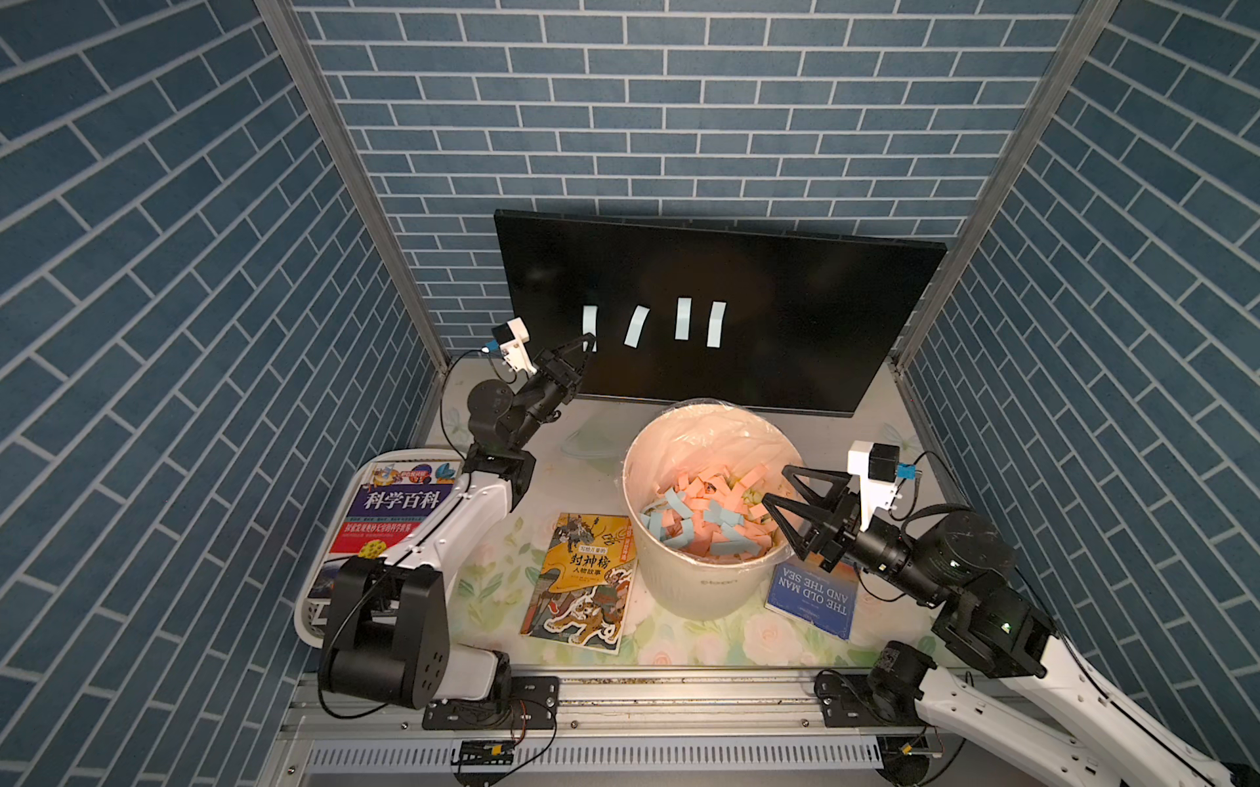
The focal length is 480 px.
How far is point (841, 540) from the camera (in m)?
0.505
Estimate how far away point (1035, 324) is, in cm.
84.4
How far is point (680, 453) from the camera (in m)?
0.821
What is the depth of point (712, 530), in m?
0.799
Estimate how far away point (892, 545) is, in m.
0.517
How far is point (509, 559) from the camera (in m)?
0.900
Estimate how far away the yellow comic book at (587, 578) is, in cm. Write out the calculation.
Physical span ≈ 17.4 cm
Endpoints: (541, 569), (633, 587)
Apparent span = sqrt((633 - 541)^2 + (587 - 569)^2) = 94 px
Depth = focal length * physical span / apparent span = 480 * 17.4 / 94 = 88.9 cm
